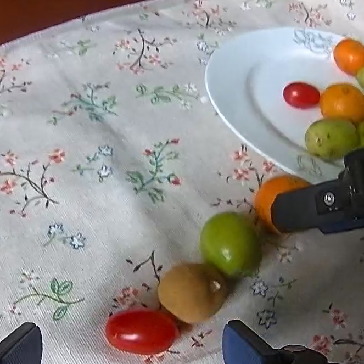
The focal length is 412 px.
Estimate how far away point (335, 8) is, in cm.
35.9
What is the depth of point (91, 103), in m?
0.284
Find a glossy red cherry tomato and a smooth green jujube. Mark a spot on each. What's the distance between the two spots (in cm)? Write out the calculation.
Glossy red cherry tomato: at (141, 332), depth ≈ 17.1 cm
Smooth green jujube: at (229, 241), depth ≈ 18.5 cm
Difference across the image ≈ 5.5 cm
Depth difference = 18.5 − 17.1 = 1.4 cm
Straight-line distance = √(difference across the image² + depth difference²) = √(5.5² + 1.4²) = 5.7 cm
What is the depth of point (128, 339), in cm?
17.1
